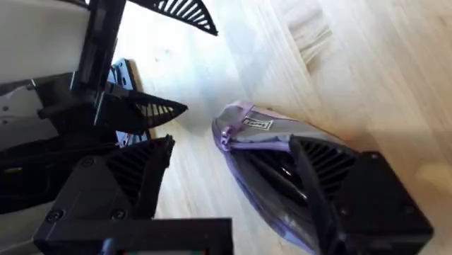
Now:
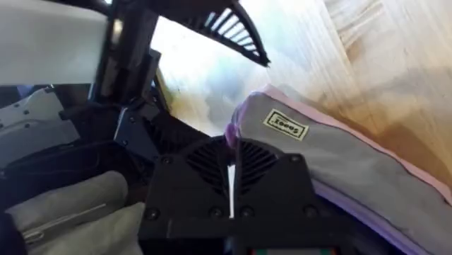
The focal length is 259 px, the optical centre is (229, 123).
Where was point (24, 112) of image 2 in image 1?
[3, 109]
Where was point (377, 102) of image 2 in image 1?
[331, 106]
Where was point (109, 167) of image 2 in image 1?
hidden
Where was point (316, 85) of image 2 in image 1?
[282, 93]
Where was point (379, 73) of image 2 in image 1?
[332, 83]
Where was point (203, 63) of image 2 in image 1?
[183, 75]
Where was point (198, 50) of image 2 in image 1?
[180, 64]
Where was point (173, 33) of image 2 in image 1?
[157, 49]
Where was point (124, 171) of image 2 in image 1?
hidden
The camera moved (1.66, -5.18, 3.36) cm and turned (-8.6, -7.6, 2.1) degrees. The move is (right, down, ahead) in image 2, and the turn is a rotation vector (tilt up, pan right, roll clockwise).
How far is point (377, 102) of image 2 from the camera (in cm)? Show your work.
Match in image 1: (331, 106)
Lens distortion: small
Without the rotation = (331, 106) rotated by (8.6, 7.6, -2.1) degrees = (375, 59)
Shift in y = 59 - 102 = -43 px
Pixels from centre = 59 - 123 = -64 px
Depth = (focal length * move down - pixels from centre * move ahead) / shift = (259 * (-5.18) - (-64) * 3.36) / (-43) = (-1341.62 - (-215.04)) / (-43) = -1126.58 / (-43) = 26.2 cm
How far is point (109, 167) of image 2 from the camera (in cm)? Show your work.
Match in image 1: hidden, so can't triangulate
Depth by eye ≈ 128.0 cm
